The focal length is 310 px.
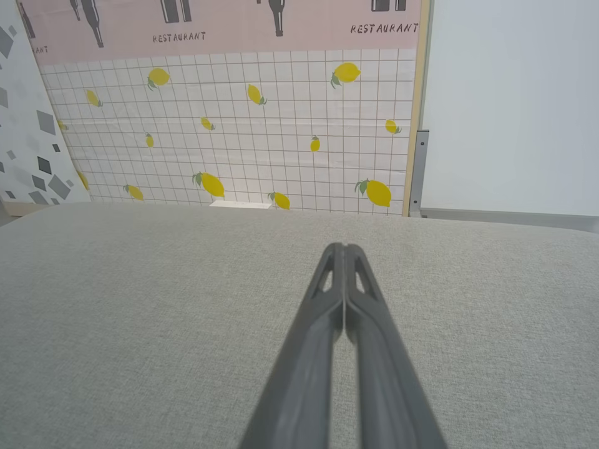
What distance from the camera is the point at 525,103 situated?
0.859 metres

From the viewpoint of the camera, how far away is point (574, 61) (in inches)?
30.41

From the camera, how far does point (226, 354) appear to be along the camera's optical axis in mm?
273

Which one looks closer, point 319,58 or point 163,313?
point 163,313

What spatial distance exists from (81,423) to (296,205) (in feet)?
2.786

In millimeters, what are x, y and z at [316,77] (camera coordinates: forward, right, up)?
(863, 50, 414)

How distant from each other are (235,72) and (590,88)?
103.6cm

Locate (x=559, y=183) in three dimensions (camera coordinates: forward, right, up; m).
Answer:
(0.931, 0.862, 0.136)

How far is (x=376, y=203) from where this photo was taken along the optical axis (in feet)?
3.228

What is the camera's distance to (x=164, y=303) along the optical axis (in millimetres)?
335

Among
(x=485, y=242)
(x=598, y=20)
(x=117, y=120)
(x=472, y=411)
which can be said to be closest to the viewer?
(x=472, y=411)

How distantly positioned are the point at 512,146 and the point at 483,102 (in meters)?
0.176

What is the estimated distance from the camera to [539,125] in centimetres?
87.2

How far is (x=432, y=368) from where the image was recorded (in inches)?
9.35

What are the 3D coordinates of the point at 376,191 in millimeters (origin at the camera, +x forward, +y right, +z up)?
(965, 247, 104)

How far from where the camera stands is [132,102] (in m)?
1.062

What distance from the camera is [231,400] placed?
239 millimetres

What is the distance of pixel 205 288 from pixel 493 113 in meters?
0.984

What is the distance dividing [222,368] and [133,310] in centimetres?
12.8

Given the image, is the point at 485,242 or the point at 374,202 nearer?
the point at 485,242

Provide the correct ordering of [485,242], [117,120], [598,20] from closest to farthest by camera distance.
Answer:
[485,242] < [598,20] < [117,120]

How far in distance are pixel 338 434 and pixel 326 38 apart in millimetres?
882

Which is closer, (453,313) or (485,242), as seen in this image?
(453,313)
